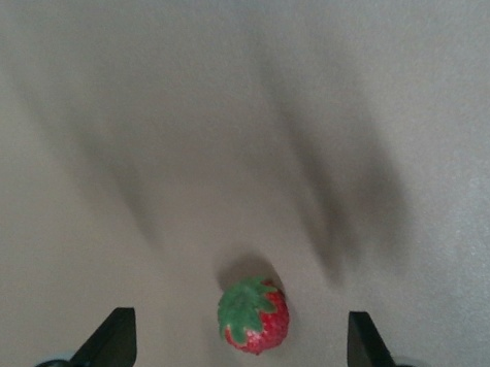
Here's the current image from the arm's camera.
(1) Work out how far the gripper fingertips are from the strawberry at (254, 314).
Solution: 1.0 centimeters
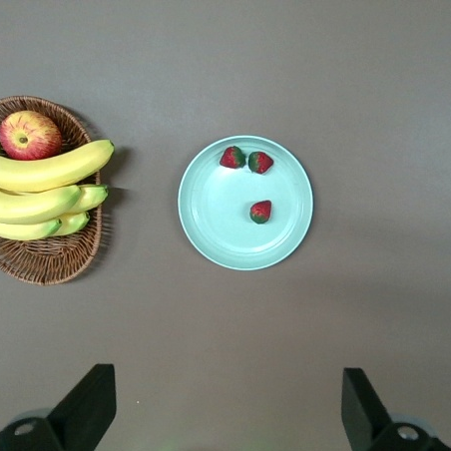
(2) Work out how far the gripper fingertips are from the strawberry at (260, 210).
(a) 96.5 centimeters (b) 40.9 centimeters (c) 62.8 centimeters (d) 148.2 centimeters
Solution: b
